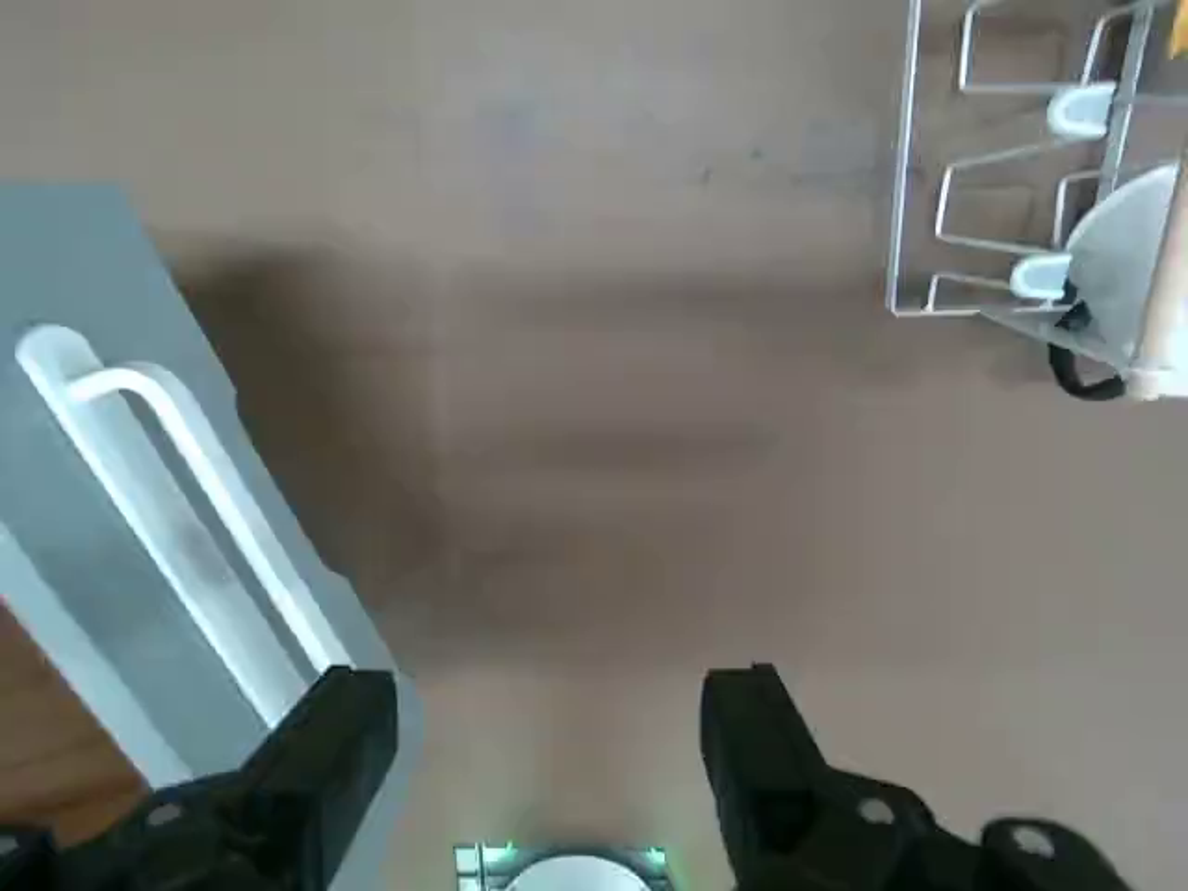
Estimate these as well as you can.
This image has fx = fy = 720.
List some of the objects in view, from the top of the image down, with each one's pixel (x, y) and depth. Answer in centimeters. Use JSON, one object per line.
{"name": "white wire dish rack", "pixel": [1092, 112], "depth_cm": 29.9}
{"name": "white plate", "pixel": [1116, 245], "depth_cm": 36.8}
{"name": "black plastic part", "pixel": [1064, 368], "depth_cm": 42.7}

